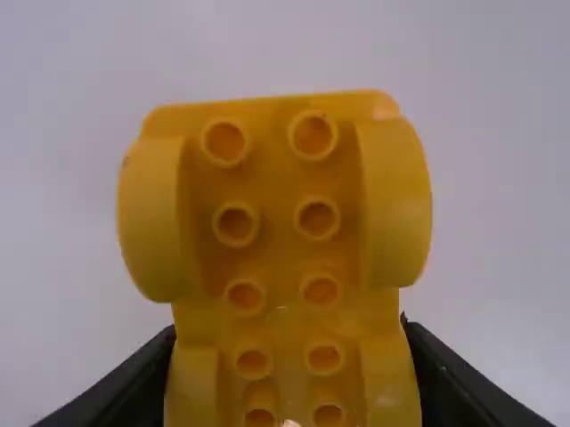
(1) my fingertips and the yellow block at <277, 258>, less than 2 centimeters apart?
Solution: no
